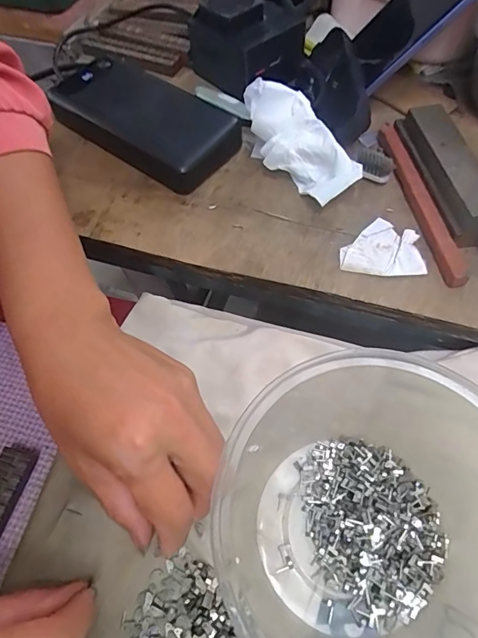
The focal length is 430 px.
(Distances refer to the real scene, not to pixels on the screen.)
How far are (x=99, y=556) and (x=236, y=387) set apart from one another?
116 mm

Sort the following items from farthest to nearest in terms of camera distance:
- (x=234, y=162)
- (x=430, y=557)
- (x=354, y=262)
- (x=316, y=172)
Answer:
(x=234, y=162) → (x=316, y=172) → (x=354, y=262) → (x=430, y=557)

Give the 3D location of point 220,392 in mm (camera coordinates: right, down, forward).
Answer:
(-11, 45, 264)

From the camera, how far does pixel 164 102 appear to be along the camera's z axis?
13.35 inches

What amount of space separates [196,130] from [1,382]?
0.224 m

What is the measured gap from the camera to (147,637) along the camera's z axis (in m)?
0.205

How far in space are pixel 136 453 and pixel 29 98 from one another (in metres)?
0.232

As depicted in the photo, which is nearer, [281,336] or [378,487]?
[378,487]

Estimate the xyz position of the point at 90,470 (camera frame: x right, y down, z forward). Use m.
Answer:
(-0.071, 0.073, 0.206)

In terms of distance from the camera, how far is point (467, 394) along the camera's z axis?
19.7 centimetres

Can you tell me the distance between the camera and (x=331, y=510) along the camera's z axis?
0.237 m

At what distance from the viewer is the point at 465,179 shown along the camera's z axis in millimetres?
279

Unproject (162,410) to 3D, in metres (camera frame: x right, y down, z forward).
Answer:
(-0.034, 0.041, 0.191)

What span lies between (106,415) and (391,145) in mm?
290

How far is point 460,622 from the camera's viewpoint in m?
0.215

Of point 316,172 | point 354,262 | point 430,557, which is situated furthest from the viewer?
point 316,172

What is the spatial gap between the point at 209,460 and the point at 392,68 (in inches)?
12.83

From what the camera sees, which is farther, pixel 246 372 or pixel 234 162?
pixel 234 162

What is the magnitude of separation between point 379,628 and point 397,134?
32.6cm

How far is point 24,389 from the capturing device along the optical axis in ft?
0.916

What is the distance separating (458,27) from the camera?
1.127ft

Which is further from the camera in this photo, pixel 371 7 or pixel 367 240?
pixel 371 7

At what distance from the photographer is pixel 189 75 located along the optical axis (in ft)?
1.326
